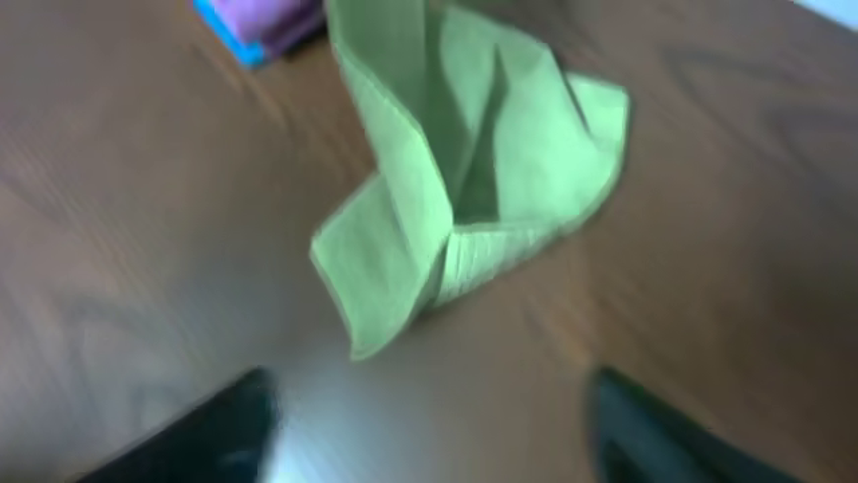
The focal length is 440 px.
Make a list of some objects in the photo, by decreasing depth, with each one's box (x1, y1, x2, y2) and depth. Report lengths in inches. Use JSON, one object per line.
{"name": "blue cloth", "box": [193, 0, 268, 68], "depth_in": 14.7}
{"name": "purple cloth", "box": [261, 4, 326, 56], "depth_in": 14.1}
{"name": "green cloth", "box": [311, 0, 629, 360], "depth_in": 12.5}

